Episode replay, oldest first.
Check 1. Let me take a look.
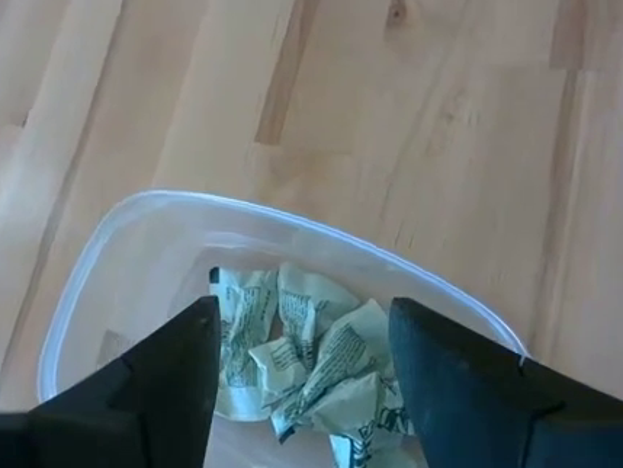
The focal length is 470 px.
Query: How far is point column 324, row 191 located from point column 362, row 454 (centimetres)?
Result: Approximately 9.6 centimeters
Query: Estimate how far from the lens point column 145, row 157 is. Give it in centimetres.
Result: Approximately 21.2 centimeters
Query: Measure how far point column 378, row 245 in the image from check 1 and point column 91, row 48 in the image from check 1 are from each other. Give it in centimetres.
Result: Approximately 18.1 centimeters
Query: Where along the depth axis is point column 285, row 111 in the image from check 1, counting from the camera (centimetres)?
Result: Approximately 20.3 centimeters
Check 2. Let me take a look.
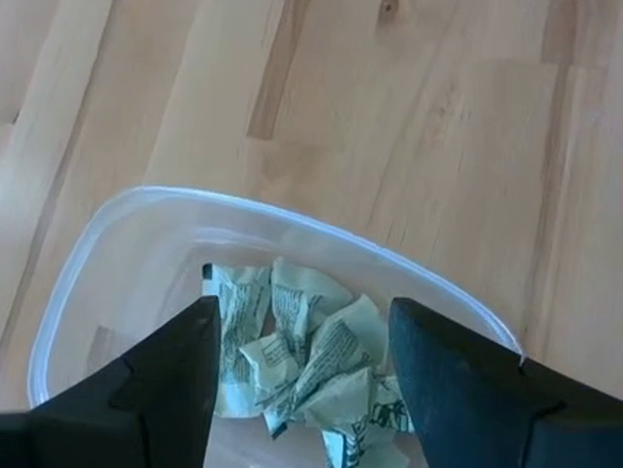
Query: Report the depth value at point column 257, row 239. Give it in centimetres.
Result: Approximately 18.9 centimeters
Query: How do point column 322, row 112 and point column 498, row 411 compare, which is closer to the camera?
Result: Point column 498, row 411
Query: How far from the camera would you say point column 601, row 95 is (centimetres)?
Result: Approximately 17.8 centimeters
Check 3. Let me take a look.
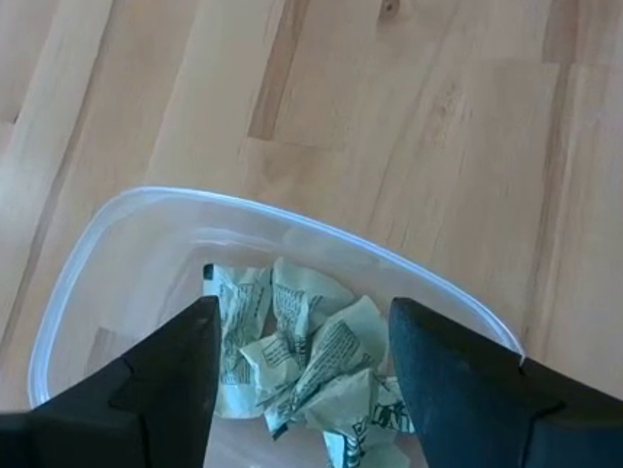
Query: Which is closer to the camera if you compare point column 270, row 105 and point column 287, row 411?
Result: Point column 287, row 411
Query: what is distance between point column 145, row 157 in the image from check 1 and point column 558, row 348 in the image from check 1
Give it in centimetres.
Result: Approximately 18.1 centimeters
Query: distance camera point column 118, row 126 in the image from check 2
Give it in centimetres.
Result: Approximately 21.6 centimeters
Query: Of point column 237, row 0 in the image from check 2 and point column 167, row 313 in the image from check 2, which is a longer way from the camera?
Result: Point column 237, row 0 in the image from check 2
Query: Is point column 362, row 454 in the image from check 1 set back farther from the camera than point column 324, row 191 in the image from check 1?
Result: Nope
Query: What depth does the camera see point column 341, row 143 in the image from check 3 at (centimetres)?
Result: Approximately 19.2 centimeters
